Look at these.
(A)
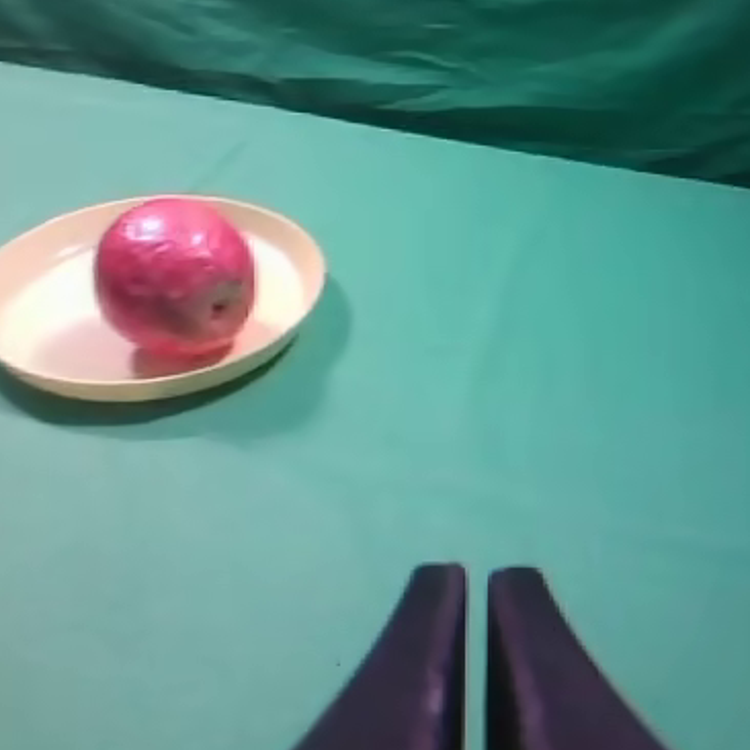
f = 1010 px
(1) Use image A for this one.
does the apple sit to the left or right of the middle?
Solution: left
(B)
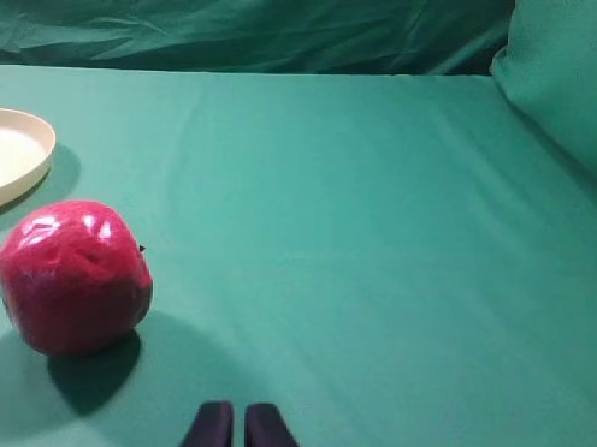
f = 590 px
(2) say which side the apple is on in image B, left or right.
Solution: left
